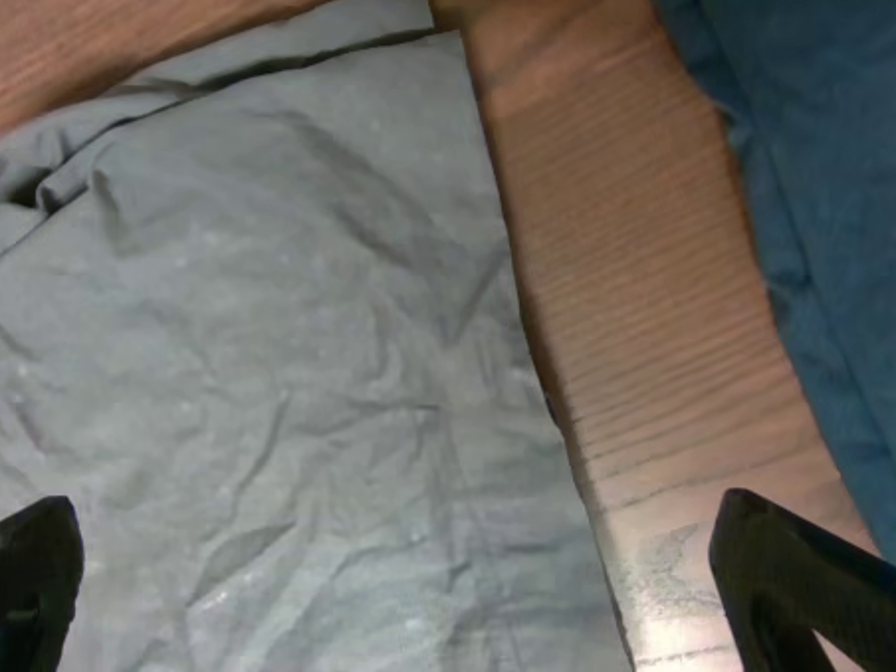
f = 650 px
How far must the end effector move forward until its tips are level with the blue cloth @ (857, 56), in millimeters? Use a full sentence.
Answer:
The approach-axis offset between the TCP and the blue cloth @ (857, 56) is 160 millimeters.
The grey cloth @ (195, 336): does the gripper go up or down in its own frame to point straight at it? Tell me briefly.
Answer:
You'd move down.
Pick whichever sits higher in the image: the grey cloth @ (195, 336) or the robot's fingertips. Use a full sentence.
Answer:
The grey cloth @ (195, 336) is higher in the image.
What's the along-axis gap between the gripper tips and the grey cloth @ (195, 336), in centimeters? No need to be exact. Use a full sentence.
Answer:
The forward offset of the grey cloth @ (195, 336) from the gripper's fingertips along the approach axis is 18 centimeters.
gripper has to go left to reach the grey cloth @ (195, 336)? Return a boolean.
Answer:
True
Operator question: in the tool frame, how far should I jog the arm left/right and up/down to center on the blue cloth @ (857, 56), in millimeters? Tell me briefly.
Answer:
It's 156 millimeters to the right and 61 millimeters up.
